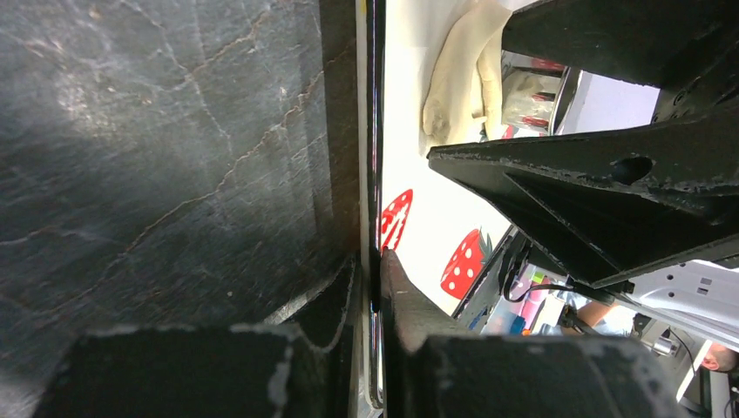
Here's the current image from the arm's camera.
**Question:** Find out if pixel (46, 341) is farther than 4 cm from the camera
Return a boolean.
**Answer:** True

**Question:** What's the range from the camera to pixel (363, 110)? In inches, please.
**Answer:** 4.1

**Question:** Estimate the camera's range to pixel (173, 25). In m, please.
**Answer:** 0.068

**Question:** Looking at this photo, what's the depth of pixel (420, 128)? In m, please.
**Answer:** 0.154

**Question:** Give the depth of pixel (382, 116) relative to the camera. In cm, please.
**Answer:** 11.4

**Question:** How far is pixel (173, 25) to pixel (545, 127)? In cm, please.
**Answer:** 19.3

